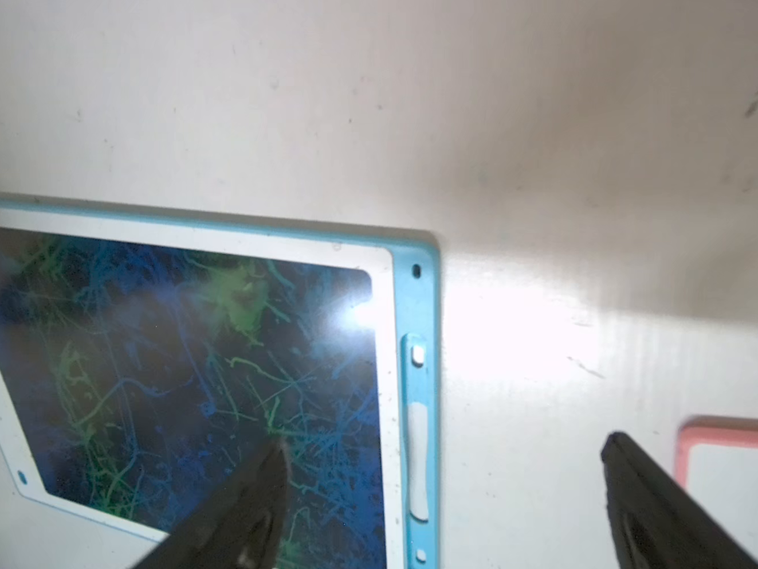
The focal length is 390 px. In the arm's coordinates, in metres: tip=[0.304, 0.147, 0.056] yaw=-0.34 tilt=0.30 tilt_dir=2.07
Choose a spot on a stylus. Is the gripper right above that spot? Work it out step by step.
Stylus: pixel (419, 457)
Spot straight below the gripper: (466, 357)
Offset right in the image ≈ -0.018 m
Offset up in the image ≈ -0.045 m
Image right, in the arm's axes = (cos(yaw), sin(yaw)) = (cos(-0.34), sin(-0.34)) = (0.943, -0.333)
Image up, in the arm's axes = (-sin(yaw), cos(yaw)) = (0.333, 0.943)
Move = offset right × image right + offset up × image up = -0.018 × (0.943, -0.333) + (-0.045) × (0.333, 0.943) = (-0.032, -0.036) m
Target = tip + move = (0.304, 0.147) + (-0.032, -0.036) = (0.272, 0.111) m
Length of the move = √((-0.032)² + (-0.036)²) = 0.048 m
Lined up (within 0.02 m)? 0.048 ≥ 0.02, so no
